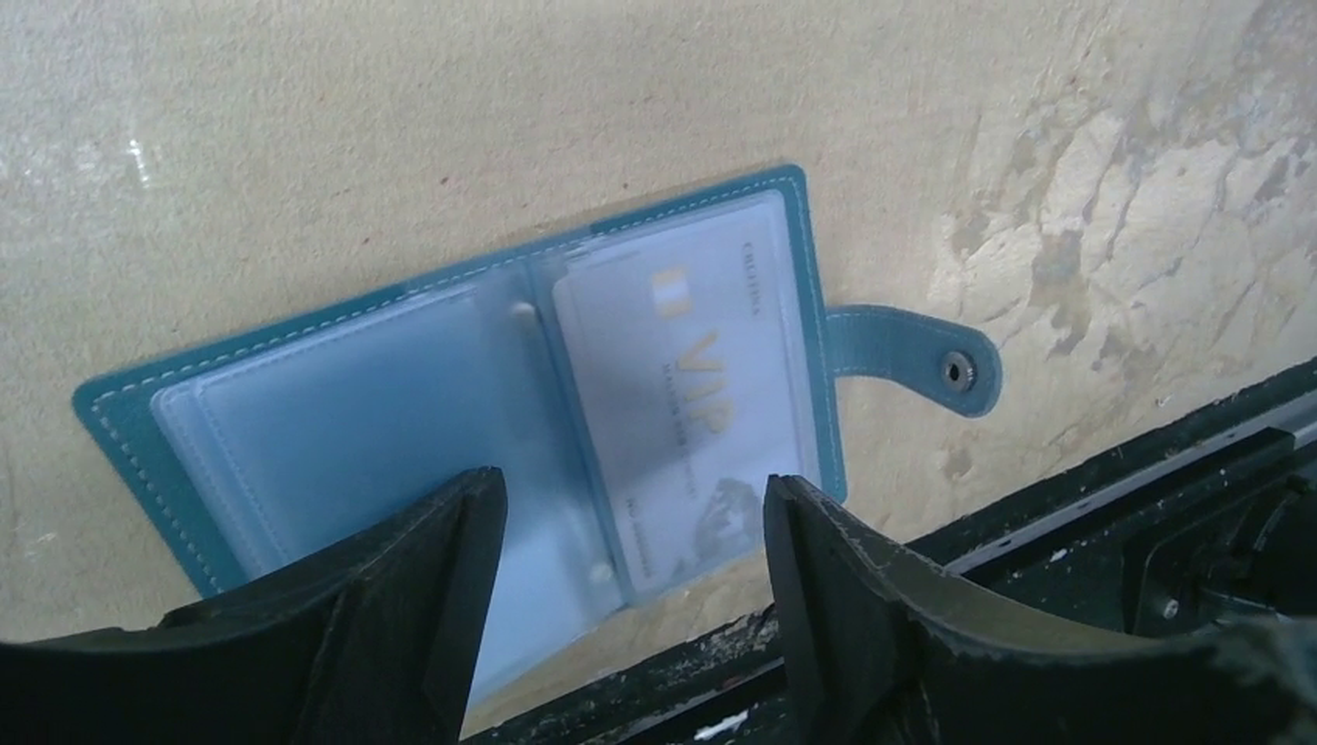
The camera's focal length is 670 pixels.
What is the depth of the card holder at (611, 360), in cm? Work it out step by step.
True size: about 17.9 cm
Edge pixels: (185, 570), (958, 327)
Size in pixels = sqrt((958 - 185)^2 + (570 - 327)^2) = 810 px
Distance = focal length * true size / size in pixels = 670 * 17.9 / 810 = 14.8 cm
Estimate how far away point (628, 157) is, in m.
0.153
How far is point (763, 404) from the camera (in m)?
0.176
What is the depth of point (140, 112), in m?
0.114
